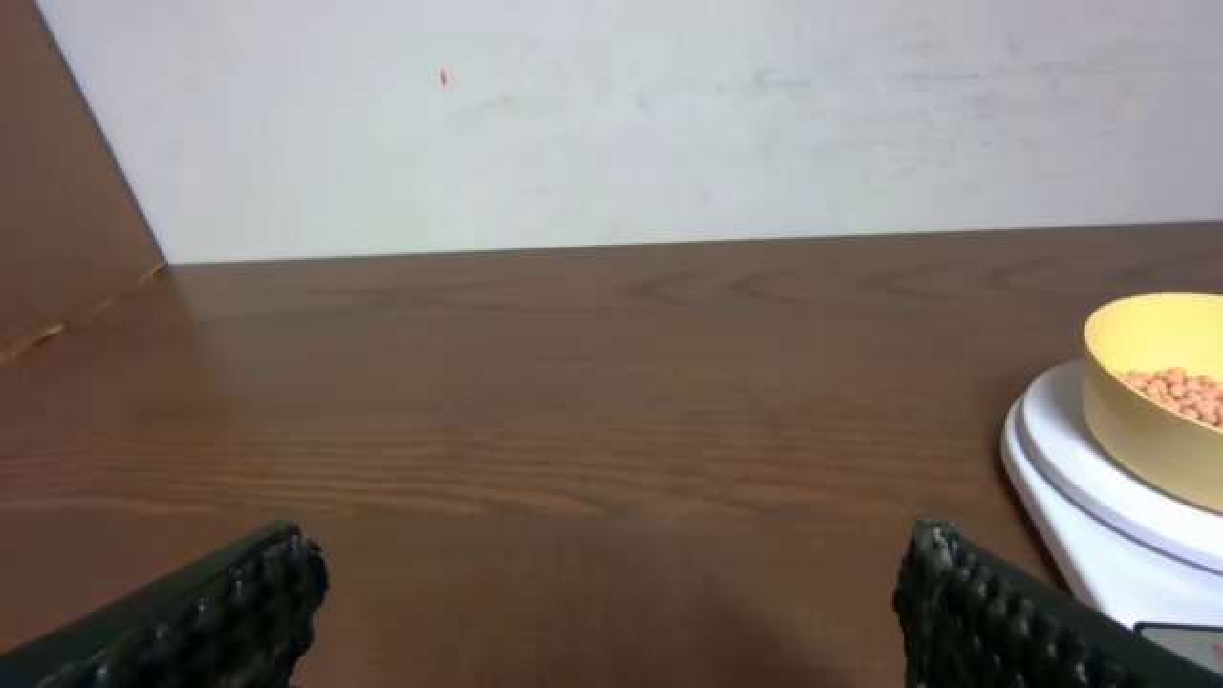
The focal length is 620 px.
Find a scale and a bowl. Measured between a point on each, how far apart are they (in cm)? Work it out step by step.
Scale: at (1132, 541), depth ≈ 25.1 cm
Bowl: at (1153, 333), depth ≈ 29.9 cm
Gap in the image plane ≈ 10.0 cm
Depth gap = 29.9 - 25.1 = 4.8 cm
Distance = sqrt(gap in the image plane^2 + depth gap^2) = sqrt(10.0^2 + 4.8^2) = 11.1 cm
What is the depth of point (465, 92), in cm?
54.6
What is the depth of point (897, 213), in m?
0.582
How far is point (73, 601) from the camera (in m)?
0.295
